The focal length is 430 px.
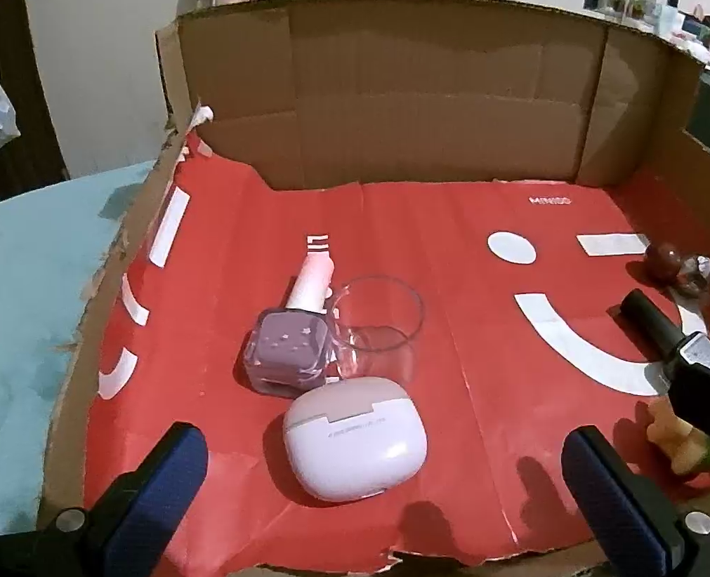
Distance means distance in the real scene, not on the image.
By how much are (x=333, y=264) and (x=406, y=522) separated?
148 mm

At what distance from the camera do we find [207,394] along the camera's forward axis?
172 mm

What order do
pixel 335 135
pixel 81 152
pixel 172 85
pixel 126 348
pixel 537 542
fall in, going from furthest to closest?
pixel 81 152 → pixel 335 135 → pixel 172 85 → pixel 126 348 → pixel 537 542

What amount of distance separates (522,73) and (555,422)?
0.222 metres

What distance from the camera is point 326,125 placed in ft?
0.895

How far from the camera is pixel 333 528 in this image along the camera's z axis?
141mm

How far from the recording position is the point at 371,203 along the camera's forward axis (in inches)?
11.28

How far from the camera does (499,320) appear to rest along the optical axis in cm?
21.2

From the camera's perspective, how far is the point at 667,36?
0.926 meters

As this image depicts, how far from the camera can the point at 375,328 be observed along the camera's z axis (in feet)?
0.691

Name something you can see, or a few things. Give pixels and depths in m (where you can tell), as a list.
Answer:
- earbud case (355, 447): 0.141 m
- box (421, 96): 0.262 m
- lilac bottle (291, 349): 0.178 m
- red liner (456, 250): 0.252 m
- clear cup (379, 328)

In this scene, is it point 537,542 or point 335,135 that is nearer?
point 537,542

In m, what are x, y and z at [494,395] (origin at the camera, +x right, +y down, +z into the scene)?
(0.061, 0.047, 0.180)

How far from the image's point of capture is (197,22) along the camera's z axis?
0.214m

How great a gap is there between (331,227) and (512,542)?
8.10 inches

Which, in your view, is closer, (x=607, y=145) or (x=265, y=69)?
(x=265, y=69)

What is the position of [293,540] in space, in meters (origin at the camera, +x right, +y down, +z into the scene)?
(-0.023, 0.091, 0.137)

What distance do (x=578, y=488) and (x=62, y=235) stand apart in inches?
14.22
